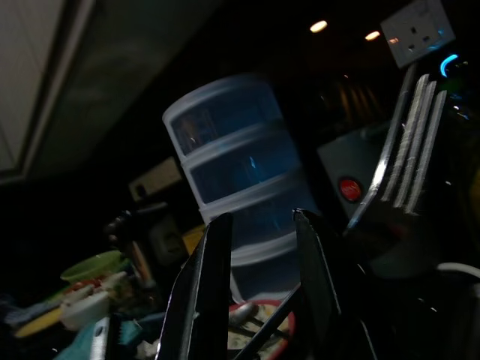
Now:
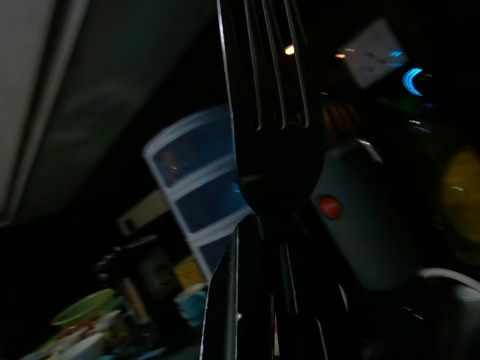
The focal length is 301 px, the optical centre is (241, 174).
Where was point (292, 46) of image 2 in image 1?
moved
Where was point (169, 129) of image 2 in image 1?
[191, 95]
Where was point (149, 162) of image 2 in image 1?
[168, 127]
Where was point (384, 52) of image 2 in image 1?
[431, 29]
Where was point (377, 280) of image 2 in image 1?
[390, 268]
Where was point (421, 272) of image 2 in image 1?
[438, 266]
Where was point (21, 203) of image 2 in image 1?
[36, 159]
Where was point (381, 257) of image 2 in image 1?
[398, 246]
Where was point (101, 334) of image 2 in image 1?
[107, 293]
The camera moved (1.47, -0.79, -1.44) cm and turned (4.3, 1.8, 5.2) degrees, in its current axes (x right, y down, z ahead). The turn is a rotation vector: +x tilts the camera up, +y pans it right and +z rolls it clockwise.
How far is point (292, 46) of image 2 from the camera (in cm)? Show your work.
Same point in image 1: it moved, so can't triangulate
Depth by eye ~ 9.8 cm
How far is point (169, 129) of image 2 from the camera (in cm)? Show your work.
Same point in image 1: (191, 95)
Lens distortion: small
Corrected for the turn = (191, 95) rotated by (-4.3, -1.8, -5.2) degrees = (176, 123)
Disparity in x = 176 - 169 = 7 px, too small to triangulate
Depth by eye ~ 53.9 cm
